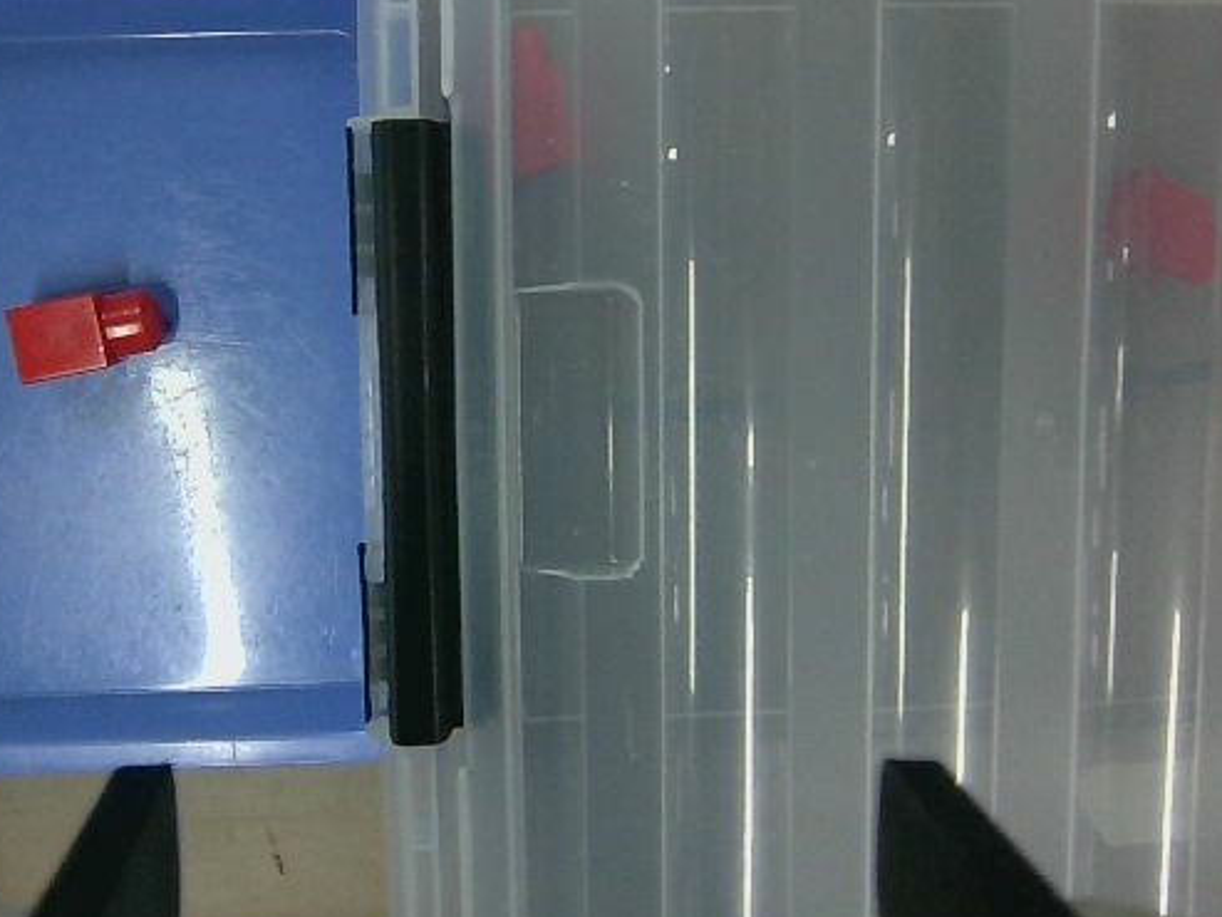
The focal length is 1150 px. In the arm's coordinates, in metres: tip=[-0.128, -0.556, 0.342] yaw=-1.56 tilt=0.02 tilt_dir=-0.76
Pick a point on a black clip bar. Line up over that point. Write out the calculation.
Black clip bar: at (410, 434)
Where the gripper would land: (482, 507)
Error right in the image ≈ -0.021 m
Error up in the image ≈ 0.022 m
Image right, in the arm's axes = (cos(yaw), sin(yaw)) = (cos(-1.56), sin(-1.56)) = (0.011, -1.000)
Image up, in the arm's axes = (-sin(yaw), cos(yaw)) = (1.000, 0.011)
Move = error right × image right + error up × image up = -0.021 × (0.011, -1.000) + 0.022 × (1.000, 0.011) = (0.022, 0.021) m
New position = tip + move = (-0.128, -0.556) + (0.022, 0.021) = (-0.106, -0.535) m
Distance to move = √(0.022² + 0.021²) = 0.030 m
Lined up before the move (within 0.02 m)? 0.030 ≥ 0.02, so no
